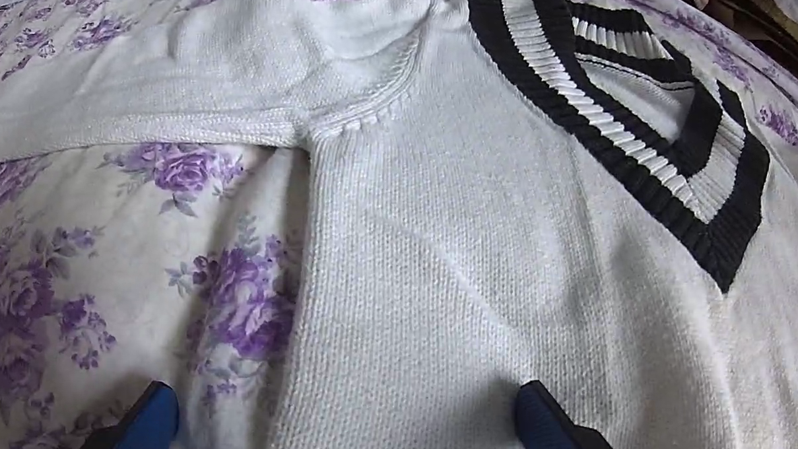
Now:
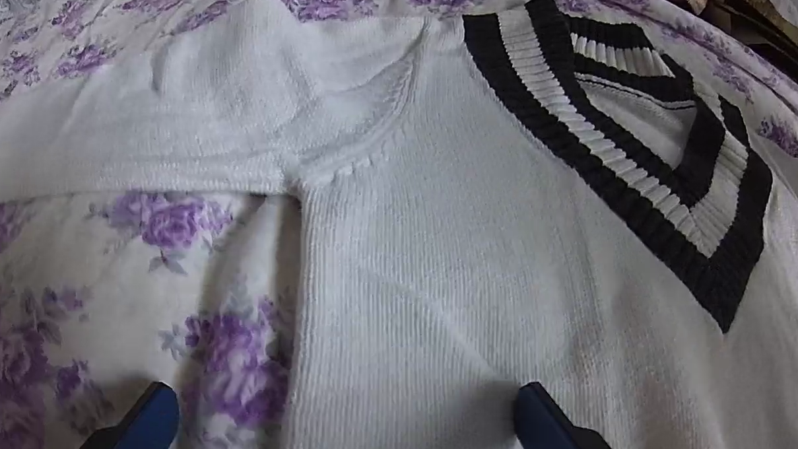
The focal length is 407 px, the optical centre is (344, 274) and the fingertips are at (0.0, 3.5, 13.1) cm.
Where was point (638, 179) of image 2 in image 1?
[636, 149]
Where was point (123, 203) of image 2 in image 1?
[137, 152]
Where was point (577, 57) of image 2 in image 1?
[578, 39]
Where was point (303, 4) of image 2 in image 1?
out of view
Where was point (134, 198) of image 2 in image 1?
[149, 148]
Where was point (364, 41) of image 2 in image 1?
[372, 18]
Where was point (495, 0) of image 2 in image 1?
out of view
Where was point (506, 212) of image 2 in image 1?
[507, 170]
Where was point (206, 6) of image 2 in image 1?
out of view
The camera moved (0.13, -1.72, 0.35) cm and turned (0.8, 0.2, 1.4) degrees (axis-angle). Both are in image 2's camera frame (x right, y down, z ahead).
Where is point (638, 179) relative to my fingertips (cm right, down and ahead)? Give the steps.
Match in image 1: (636, 149)
Lens distortion: too large to triangulate
Depth ≈ 15.5 cm
Right of the camera ≈ 14.2 cm
Down from the camera ≈ -4.6 cm
Offset = (right, down, depth) - fingertips = (14.2, -4.6, 15.5) - (0.0, 3.5, 13.1) = (14.2, -8.1, 2.4) cm
Is that point where the fingertips would close? no
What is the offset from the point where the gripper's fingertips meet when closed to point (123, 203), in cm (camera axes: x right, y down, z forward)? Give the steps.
Match in image 1: (137, 152)
Lens distortion: too large to triangulate
Depth ≈ 14.2 cm
Right of the camera ≈ -8.7 cm
Down from the camera ≈ -2.8 cm
Offset = (right, down, depth) - fingertips = (-8.7, -2.8, 14.2) - (0.0, 3.5, 13.1) = (-8.7, -6.3, 1.1) cm
Is that point where the fingertips would close? no
